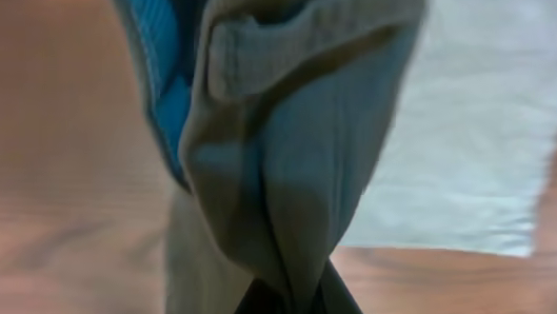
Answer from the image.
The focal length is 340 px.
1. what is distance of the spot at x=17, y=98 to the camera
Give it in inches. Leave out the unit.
11.0
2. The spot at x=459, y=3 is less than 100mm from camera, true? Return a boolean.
false
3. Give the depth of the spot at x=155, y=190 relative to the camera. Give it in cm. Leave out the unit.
30.7
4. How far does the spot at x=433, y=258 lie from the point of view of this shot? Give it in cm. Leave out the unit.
34.4
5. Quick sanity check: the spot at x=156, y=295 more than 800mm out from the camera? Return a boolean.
false
